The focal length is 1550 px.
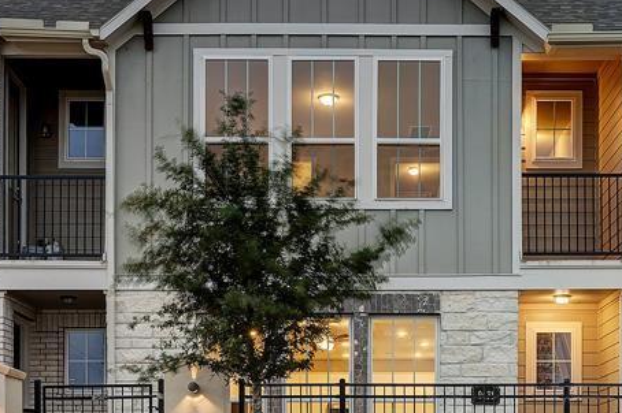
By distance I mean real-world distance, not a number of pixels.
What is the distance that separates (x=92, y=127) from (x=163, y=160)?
19.6ft

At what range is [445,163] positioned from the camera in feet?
61.0

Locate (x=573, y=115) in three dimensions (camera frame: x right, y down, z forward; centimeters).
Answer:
(357, -124, 2103)

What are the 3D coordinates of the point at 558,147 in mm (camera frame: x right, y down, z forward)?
(3354, -809, 20955)

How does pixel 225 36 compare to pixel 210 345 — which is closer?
pixel 210 345

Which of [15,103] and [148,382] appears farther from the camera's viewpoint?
[15,103]

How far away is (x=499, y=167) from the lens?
18571mm

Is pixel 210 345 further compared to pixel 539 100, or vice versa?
pixel 539 100

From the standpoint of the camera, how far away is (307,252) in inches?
587

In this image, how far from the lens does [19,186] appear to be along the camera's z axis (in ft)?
64.6

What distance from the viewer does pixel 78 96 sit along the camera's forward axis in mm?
20866

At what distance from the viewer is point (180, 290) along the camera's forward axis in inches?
582

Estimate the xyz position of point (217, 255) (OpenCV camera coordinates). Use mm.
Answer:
(-886, 461, 14731)

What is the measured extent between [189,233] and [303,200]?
1.13 meters

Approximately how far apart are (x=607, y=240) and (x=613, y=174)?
88 cm

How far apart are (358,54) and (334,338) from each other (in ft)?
11.3

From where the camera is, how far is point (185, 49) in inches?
738

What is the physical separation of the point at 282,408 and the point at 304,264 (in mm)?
4021

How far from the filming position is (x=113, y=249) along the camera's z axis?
1868 cm

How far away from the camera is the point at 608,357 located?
1968 cm

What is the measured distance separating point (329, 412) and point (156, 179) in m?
3.46
